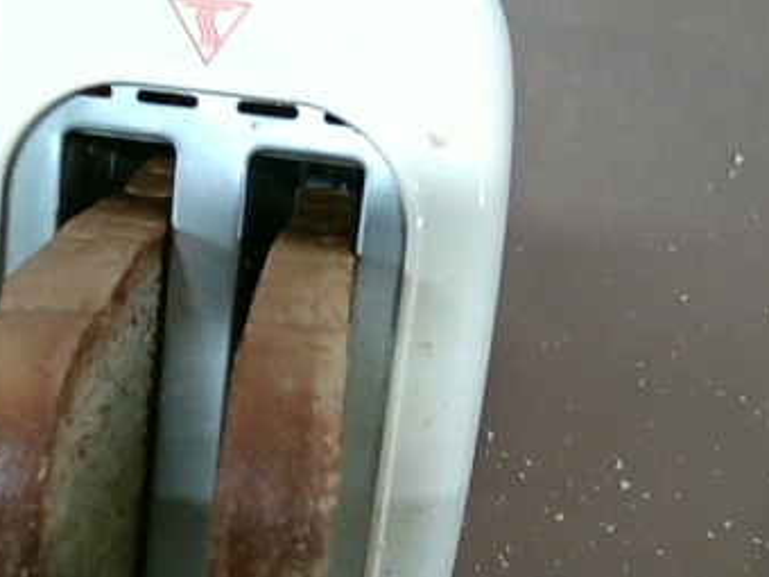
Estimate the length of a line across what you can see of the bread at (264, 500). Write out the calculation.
Actual span ≈ 1.8 cm
Edge pixels: (217, 494), (333, 510)
Apparent span = √((333 - 217)² + (510 - 494)²) = 117 px
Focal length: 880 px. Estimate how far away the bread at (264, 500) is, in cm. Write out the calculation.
Distance from the camera = focal length × actual span / apparent span = 880 × 1.8 / 117 = 13.5 cm
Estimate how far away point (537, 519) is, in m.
0.365
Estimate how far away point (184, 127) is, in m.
0.190
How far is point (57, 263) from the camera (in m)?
0.165
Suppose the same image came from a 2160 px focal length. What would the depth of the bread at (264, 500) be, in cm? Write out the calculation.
Distance from the camera = focal length × actual span / apparent span = 2160 × 1.8 / 117 = 33.2 cm
